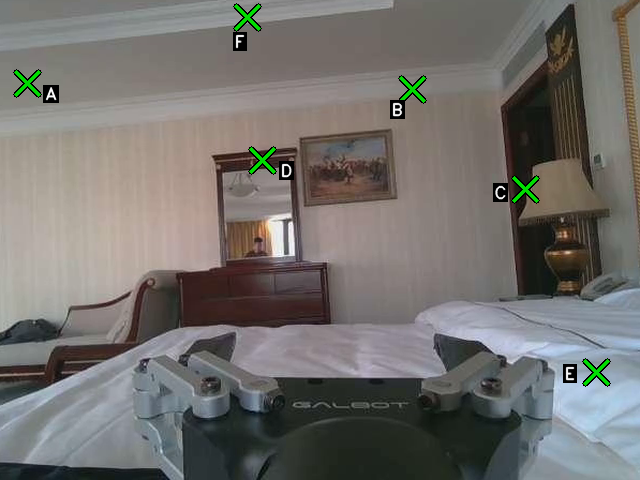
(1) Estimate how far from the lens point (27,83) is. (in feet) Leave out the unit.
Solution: 10.9
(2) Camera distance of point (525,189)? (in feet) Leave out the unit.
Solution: 11.1
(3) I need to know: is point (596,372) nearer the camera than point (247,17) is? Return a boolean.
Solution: true
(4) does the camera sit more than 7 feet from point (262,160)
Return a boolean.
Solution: true
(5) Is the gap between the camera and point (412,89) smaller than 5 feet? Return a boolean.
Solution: false
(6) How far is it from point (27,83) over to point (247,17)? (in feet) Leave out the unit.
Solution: 6.4
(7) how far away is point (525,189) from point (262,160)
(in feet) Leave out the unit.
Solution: 7.1
